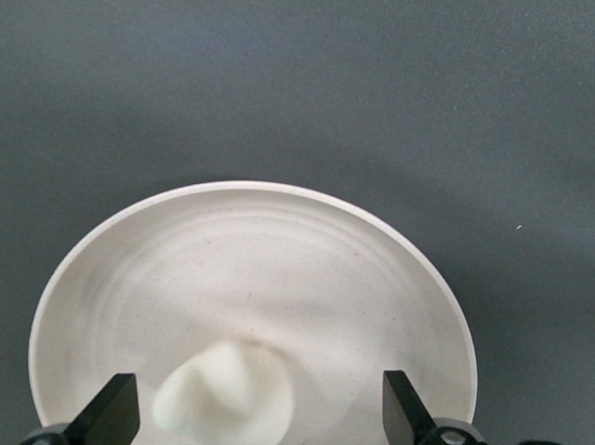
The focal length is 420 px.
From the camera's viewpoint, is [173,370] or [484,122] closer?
[484,122]

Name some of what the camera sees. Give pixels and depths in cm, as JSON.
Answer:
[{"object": "white bun", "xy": [227, 398], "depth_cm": 21.0}, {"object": "round cream plate", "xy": [263, 199], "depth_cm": 17.6}]

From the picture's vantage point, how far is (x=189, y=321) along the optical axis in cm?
20.1

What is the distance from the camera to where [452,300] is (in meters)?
0.171

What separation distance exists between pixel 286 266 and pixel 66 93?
122 mm

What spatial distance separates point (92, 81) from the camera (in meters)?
0.178

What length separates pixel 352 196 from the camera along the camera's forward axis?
0.618 ft

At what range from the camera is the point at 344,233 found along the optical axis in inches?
7.19

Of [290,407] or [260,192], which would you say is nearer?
[260,192]

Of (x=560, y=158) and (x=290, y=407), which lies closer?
(x=560, y=158)

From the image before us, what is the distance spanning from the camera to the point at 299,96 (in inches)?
7.01

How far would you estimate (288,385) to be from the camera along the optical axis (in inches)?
8.17

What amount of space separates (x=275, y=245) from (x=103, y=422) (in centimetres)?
9.8

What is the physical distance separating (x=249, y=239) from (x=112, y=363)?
0.093 meters

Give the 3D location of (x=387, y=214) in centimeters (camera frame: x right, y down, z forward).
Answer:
(4.0, -0.3, 19.0)

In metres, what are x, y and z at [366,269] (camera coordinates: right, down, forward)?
(0.031, 0.021, 0.189)

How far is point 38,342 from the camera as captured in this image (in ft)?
0.588

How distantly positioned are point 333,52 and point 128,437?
0.163 m
